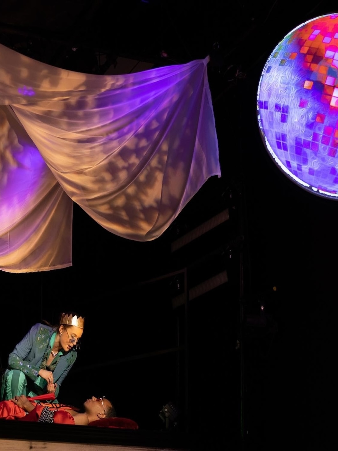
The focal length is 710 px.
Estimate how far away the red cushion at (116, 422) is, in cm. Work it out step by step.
Edges: (88, 423), (138, 426)
Actual size ≈ 29.0 cm
Apparent size = √((138 − 88)² + (426 − 423)²) = 50 px
Depth = focal length × actual size ÷ apparent size = 710 × 29.0 ÷ 50 = 411.8 cm
